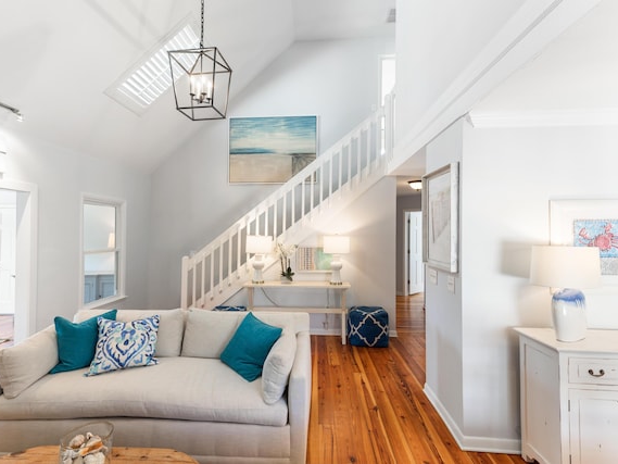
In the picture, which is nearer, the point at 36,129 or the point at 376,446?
the point at 376,446

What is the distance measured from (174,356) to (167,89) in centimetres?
321

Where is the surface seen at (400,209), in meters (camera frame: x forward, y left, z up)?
(7.42, -2.05, 0.52)

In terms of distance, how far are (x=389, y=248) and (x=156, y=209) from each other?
386 centimetres

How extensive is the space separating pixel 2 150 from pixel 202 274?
240 centimetres

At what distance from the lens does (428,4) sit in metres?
2.62

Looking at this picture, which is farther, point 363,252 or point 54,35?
point 363,252

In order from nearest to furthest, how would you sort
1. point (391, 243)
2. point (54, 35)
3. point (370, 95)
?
point (54, 35)
point (391, 243)
point (370, 95)

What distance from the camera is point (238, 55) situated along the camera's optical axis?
183 inches

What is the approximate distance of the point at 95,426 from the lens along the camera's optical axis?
1.26 m

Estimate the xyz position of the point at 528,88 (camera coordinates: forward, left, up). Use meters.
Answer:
(1.81, -1.19, 0.78)

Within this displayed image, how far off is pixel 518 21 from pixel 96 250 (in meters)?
4.75

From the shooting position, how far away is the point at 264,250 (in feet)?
13.7

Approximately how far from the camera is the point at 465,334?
2.23m

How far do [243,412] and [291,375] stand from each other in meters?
0.34

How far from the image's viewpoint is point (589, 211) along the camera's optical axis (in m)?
2.16

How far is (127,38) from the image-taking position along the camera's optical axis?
3.07 meters

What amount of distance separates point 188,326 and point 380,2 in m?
4.96

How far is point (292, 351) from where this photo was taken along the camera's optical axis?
2.06 m

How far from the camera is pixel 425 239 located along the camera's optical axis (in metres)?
2.96

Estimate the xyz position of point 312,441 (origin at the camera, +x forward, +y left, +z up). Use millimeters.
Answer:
(2215, -20, -1426)

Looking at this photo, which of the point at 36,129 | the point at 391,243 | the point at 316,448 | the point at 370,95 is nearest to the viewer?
the point at 316,448

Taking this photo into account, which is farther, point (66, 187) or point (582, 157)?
point (66, 187)
